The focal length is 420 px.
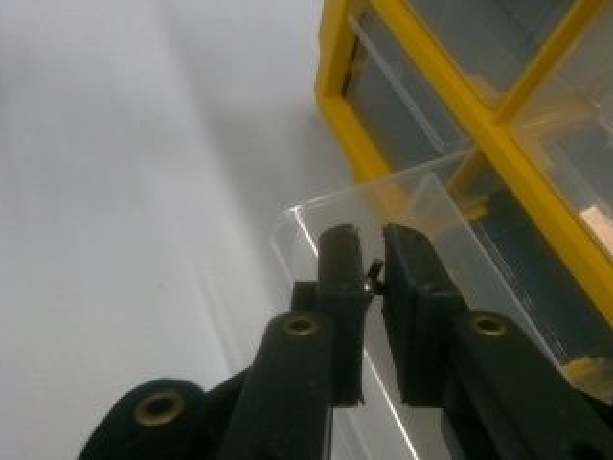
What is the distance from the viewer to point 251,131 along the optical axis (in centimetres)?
31.6

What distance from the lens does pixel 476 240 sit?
0.175 meters

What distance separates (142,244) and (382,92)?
17.8 centimetres

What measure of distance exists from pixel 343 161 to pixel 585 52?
187mm

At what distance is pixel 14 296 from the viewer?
0.780 ft

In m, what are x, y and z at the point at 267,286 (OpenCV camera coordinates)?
(-0.024, 0.035, 0.260)

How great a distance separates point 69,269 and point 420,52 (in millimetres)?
228

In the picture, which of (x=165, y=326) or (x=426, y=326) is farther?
(x=165, y=326)

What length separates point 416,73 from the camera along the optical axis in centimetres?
21.4

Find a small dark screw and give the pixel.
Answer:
(372, 271)

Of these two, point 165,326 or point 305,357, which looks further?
point 165,326

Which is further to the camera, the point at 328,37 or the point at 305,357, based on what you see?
the point at 328,37

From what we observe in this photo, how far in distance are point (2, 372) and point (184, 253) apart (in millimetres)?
107

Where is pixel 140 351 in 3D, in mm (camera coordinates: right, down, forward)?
(-90, 66, 232)

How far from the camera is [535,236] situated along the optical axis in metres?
0.182

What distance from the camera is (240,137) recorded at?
1.022ft

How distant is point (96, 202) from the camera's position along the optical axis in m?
0.271

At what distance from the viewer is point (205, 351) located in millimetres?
237
